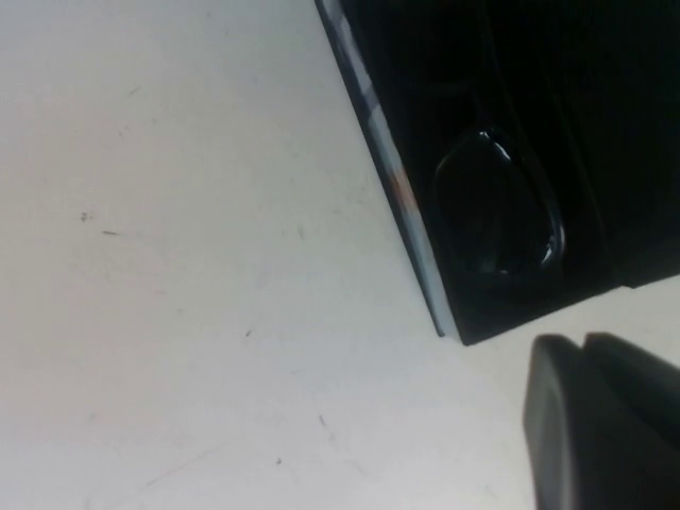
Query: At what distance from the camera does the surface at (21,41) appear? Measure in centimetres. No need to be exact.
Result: ~26 cm
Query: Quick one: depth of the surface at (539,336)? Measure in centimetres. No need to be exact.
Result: ~28 cm
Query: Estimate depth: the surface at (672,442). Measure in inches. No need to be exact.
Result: ~3 in
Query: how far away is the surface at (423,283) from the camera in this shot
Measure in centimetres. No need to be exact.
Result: ~27 cm
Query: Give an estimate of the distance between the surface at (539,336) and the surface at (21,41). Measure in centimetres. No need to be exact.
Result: ~25 cm
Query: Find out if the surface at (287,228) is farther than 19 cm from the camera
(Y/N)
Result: Y
